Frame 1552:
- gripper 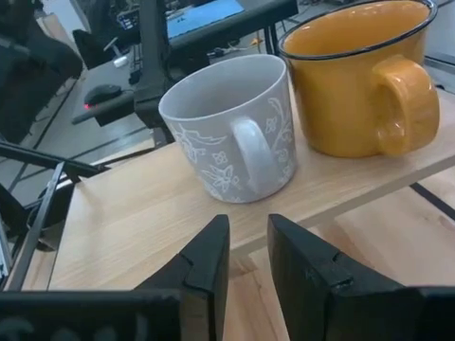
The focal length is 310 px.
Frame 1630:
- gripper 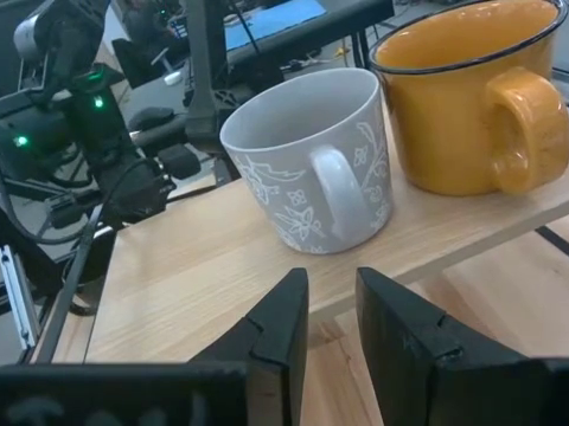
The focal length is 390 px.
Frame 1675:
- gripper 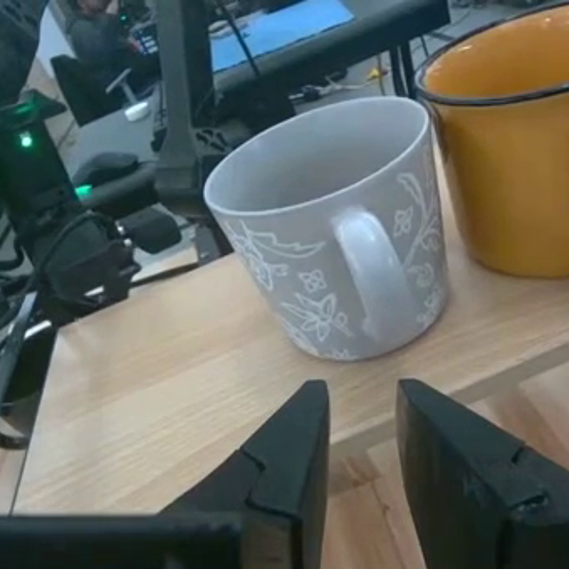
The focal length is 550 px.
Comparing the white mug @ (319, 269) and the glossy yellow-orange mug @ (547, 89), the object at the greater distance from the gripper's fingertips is the glossy yellow-orange mug.
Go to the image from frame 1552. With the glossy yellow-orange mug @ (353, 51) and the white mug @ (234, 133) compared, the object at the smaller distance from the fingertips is the white mug.
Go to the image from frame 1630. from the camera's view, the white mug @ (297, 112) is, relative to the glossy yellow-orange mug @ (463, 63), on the left.
